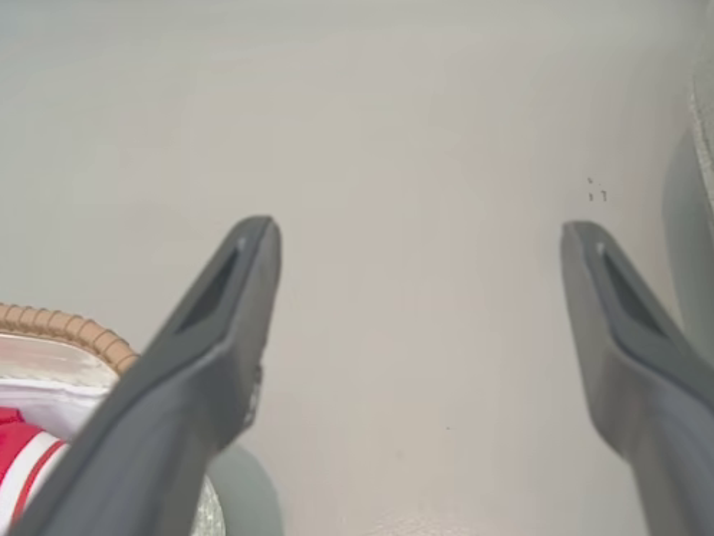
(1) Now find how far the surface at x=436, y=206 is from the surface at x=464, y=232.
Solution: 2.8 centimeters
(2) please estimate depth for the surface at x=492, y=19
Solution: 54.3 centimeters
(3) Which is the far one, the surface at x=99, y=486 or the surface at x=464, y=232?
Solution: the surface at x=464, y=232
(4) What distance separates the surface at x=480, y=164 from the camera?
Solution: 47.9 centimeters
(5) If you measured straight from the surface at x=480, y=164 to the surface at x=571, y=142 with a ruler, what would you get?
Solution: 6.5 centimeters
(6) Please tell me the depth of the surface at x=436, y=206 as seen from the camera.
Solution: 46.8 centimeters
